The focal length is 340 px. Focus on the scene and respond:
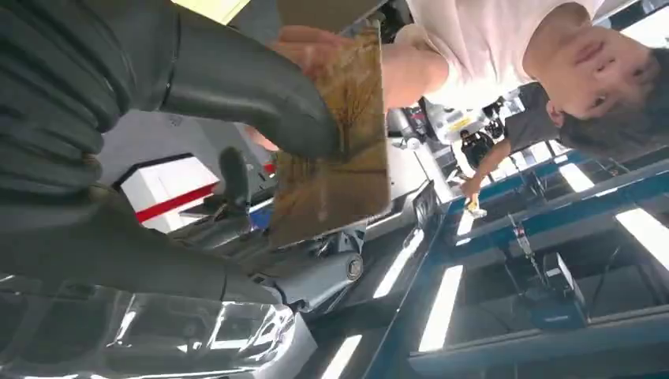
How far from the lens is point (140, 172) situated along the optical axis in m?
3.408

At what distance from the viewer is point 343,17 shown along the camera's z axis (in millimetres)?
301

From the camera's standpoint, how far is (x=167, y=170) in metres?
3.610
